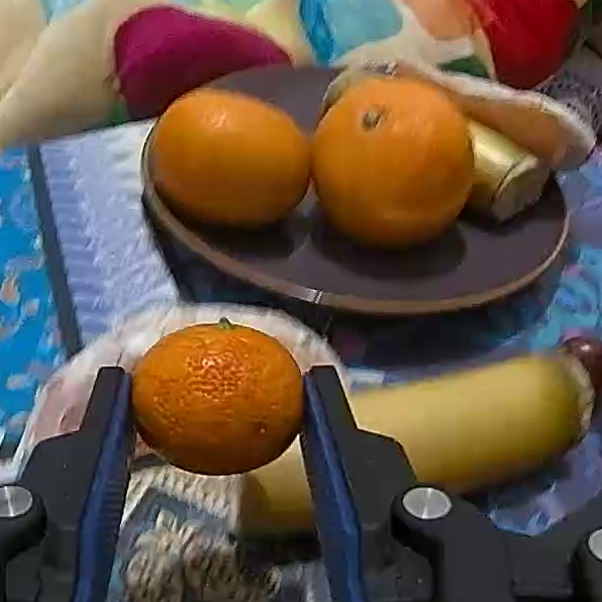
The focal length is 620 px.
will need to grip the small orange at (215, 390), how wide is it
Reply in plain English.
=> I'd say 31 millimetres.
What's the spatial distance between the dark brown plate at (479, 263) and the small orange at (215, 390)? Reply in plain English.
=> My estimate is 170 millimetres.
